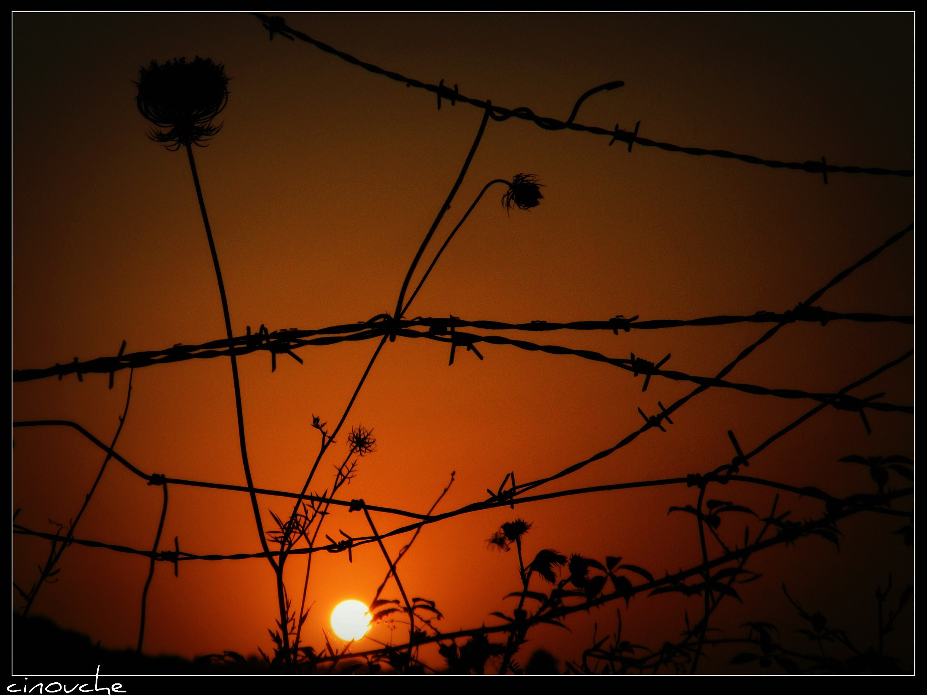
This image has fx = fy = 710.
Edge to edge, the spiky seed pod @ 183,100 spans 5.9 cm.
